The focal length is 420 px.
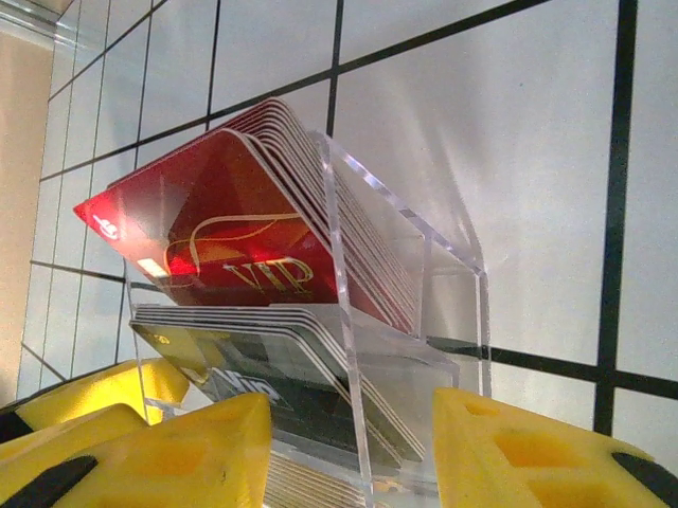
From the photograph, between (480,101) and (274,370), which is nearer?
(274,370)

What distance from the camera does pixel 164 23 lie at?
28.9cm

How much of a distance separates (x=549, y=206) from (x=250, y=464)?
0.094 meters

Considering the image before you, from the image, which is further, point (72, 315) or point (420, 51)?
point (72, 315)

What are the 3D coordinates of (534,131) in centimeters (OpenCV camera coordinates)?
(5.3, -3.5, 11.3)

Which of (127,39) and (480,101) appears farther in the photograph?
(127,39)

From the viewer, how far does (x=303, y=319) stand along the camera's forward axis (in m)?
0.083

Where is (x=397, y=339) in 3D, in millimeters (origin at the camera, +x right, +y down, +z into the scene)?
(14, 19, 98)

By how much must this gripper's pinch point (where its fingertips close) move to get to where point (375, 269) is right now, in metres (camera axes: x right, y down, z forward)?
(0.006, -0.032, 0.000)

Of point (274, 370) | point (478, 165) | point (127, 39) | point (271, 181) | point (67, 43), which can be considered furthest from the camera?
point (67, 43)

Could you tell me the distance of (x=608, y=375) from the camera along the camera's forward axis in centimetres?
9.7

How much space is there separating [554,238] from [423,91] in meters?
0.066

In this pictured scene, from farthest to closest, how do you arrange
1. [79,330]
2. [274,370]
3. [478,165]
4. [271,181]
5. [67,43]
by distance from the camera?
[67,43]
[79,330]
[478,165]
[274,370]
[271,181]

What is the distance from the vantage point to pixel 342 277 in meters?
0.082

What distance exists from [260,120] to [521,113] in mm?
80

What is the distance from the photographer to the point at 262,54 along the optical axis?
205 mm

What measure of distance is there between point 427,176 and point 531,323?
0.055 meters

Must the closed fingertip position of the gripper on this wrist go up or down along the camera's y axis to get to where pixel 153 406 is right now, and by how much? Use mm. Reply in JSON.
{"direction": "down", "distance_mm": 24}

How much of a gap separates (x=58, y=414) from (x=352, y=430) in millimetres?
131

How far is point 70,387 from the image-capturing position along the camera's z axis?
6.52 inches

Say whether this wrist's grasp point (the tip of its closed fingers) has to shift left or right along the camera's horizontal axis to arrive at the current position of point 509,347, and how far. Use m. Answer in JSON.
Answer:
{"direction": "right", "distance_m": 0.044}

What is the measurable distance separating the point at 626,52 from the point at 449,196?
55mm

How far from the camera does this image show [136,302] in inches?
11.10

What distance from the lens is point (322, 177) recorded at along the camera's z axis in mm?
80

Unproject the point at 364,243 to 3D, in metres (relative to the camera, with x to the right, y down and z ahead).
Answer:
(0.006, -0.003, 0.091)

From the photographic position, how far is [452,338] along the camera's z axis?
0.124 metres

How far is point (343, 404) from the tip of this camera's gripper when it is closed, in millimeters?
2
